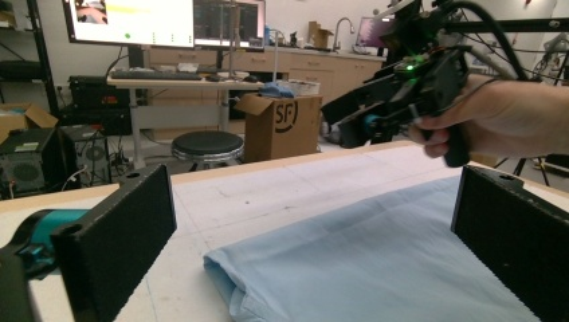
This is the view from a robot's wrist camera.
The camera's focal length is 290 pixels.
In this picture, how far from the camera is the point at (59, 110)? 2.39 meters
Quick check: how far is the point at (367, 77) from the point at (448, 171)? 3.17 meters
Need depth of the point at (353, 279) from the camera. 0.28 meters
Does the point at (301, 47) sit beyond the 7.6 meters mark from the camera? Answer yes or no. no
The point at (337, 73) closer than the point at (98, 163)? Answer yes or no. no
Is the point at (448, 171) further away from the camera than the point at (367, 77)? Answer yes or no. no
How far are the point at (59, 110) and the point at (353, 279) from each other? 2.91 meters
